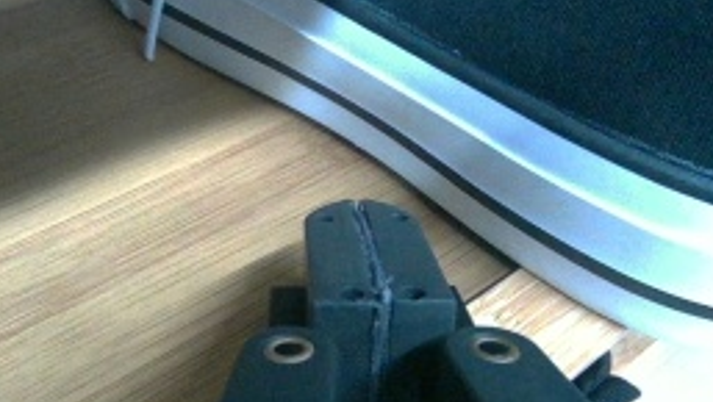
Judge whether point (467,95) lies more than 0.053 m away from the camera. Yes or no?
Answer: Yes
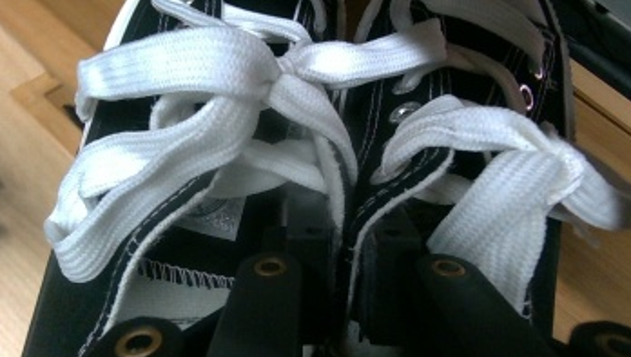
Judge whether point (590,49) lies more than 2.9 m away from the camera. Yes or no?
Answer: No
